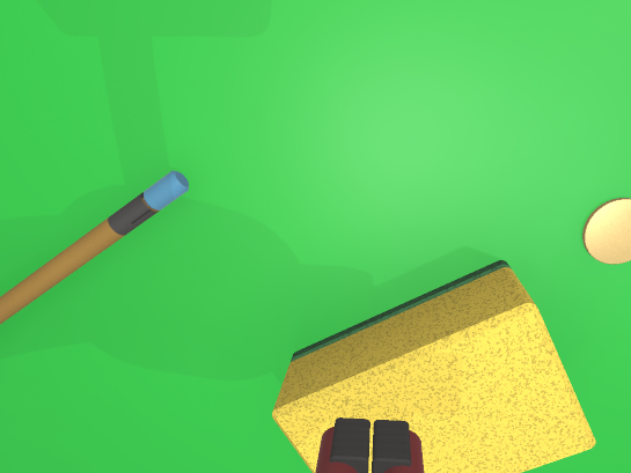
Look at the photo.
> how should u move the fingers to reach the point at (367, 61) (side, height, depth)
Measure in millimetres.
3mm to the left, 95mm up, 61mm forward
> What is the distance that the fingertips are from the coin in millimetres?
109mm
> find the forward offset of the sponge from the fingertips along the approach axis
Measure in millimetres.
20mm
> From the fingertips, how would one move along the gripper's axes to arrive at the pen in millimetres?
100mm to the left, 37mm up, 51mm forward
> Tell me the sideways offset of the sponge relative to the end effector. Measure in millimetres.
22mm to the right
